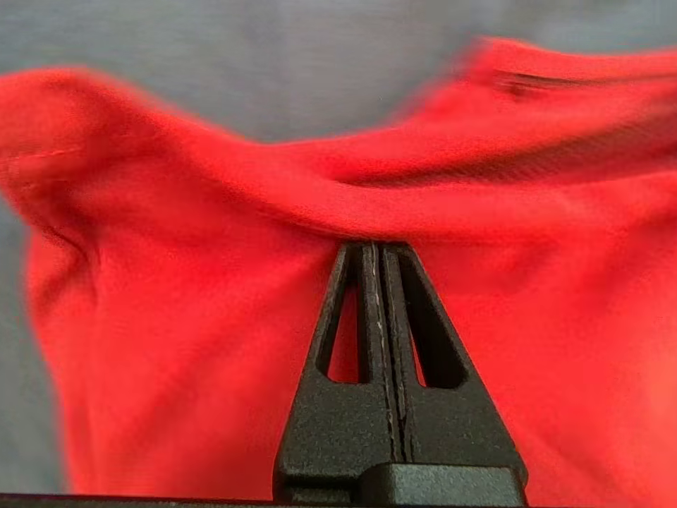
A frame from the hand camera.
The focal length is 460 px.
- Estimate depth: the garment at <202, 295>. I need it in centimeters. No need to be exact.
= 12
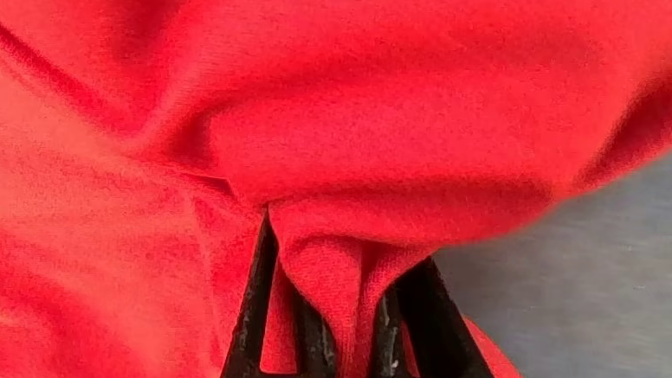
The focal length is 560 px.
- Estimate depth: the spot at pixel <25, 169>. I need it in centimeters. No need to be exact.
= 12
